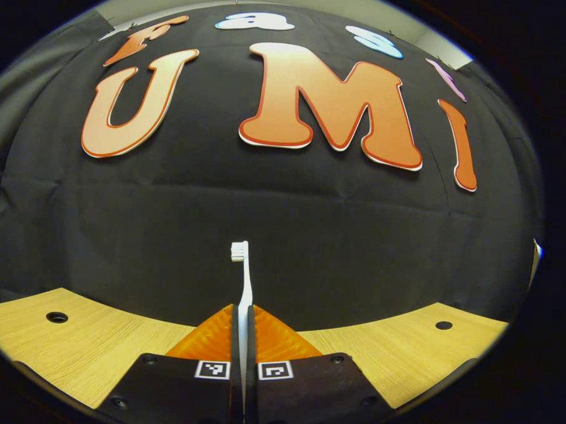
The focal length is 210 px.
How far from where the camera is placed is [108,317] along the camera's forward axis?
0.836 ft

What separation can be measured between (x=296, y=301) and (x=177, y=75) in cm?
56.1

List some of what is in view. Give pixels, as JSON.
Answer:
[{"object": "toothbrush", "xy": [247, 294]}, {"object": "worktop", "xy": [87, 344]}]

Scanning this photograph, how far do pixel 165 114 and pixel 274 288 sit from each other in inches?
16.27

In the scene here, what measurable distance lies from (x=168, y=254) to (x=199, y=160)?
0.19 meters

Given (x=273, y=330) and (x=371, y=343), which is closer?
(x=273, y=330)

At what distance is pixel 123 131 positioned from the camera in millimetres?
273

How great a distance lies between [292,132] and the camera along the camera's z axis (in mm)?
314

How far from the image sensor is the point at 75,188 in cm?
25.9

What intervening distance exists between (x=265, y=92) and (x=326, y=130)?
0.13 meters

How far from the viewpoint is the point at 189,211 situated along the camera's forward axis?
30.0cm

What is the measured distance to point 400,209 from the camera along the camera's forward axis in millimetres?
368

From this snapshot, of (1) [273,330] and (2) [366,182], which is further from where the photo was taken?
(2) [366,182]

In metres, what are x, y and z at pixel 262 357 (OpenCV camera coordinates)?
(-0.005, 0.075, 0.069)

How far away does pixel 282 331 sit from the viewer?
97mm

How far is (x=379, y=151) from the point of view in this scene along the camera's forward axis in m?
0.34

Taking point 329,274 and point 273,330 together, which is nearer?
point 273,330

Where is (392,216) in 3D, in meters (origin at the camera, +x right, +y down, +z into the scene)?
(0.224, 0.009, 0.364)
